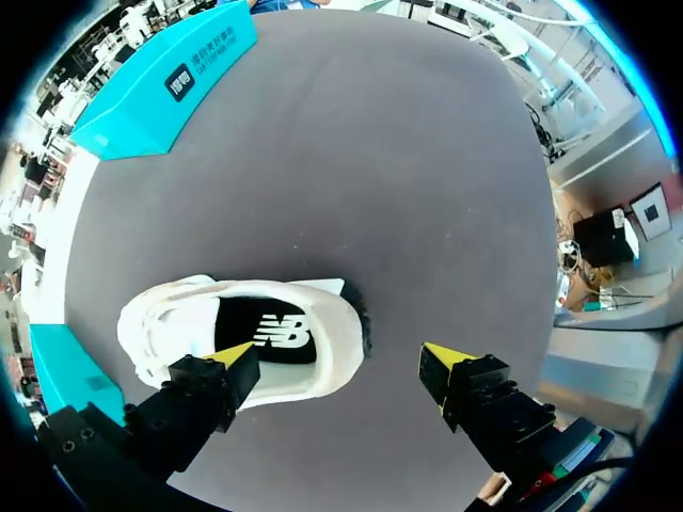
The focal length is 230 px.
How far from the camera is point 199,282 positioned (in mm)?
201

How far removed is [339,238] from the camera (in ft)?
0.768

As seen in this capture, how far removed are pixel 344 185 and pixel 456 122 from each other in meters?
0.217

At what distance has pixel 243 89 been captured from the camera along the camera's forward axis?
10.83 inches

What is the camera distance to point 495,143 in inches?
10.26

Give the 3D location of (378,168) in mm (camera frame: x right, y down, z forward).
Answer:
(46, -110, 248)

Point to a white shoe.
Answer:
(283, 333)

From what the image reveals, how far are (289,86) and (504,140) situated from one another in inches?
14.29

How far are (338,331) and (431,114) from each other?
1.071ft

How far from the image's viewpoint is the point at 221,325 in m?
0.177

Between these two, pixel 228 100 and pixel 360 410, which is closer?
pixel 360 410

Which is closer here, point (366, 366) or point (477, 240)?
point (366, 366)

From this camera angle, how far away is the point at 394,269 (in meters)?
0.229

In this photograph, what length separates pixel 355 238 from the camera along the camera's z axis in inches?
9.22

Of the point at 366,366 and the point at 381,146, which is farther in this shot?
the point at 381,146

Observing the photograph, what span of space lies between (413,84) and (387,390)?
446 mm

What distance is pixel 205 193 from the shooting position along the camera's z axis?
0.243m

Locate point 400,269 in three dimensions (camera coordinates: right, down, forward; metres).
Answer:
(0.064, 0.008, 0.229)
